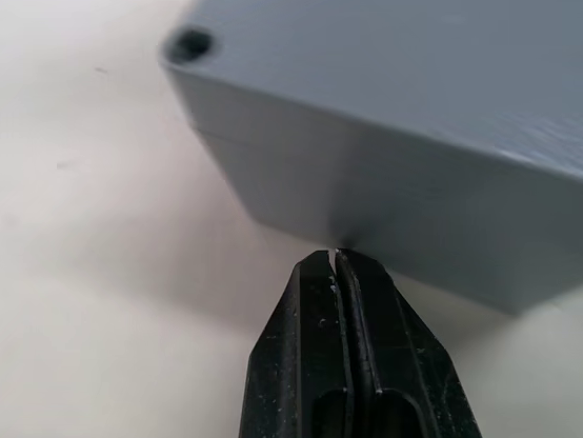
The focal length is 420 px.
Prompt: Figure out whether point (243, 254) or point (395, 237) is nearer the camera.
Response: point (395, 237)

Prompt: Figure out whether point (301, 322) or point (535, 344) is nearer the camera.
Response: point (301, 322)

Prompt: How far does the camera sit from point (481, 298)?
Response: 3.7 inches

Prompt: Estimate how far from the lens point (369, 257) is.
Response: 3.8 inches

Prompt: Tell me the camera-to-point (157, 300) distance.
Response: 4.0 inches

